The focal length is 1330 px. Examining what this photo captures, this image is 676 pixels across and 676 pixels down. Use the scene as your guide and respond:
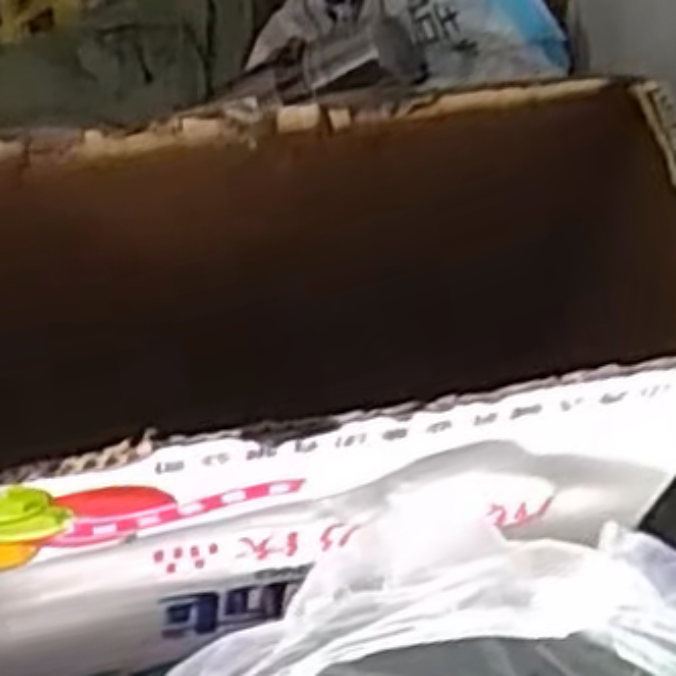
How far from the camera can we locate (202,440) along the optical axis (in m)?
0.361

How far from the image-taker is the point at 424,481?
1.415ft

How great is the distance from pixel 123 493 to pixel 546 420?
126 mm

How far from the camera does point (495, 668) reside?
45.1cm

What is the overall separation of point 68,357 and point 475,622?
196mm

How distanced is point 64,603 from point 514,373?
0.606ft

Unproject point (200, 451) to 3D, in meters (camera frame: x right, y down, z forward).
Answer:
(-0.038, 0.031, 0.366)

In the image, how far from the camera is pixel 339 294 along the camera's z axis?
0.507 meters

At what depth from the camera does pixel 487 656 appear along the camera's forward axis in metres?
0.453

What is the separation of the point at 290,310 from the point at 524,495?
116 mm

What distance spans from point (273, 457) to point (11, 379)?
0.558 ft

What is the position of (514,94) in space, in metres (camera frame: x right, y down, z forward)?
(0.056, -0.078, 0.439)

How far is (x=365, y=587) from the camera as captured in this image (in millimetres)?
412

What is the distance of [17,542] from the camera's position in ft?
1.309

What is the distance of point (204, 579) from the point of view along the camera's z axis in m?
0.465

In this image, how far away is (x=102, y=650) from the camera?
0.506 m

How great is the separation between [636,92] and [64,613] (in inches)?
10.28

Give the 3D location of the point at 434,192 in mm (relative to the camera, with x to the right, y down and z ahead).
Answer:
(33, -51, 474)
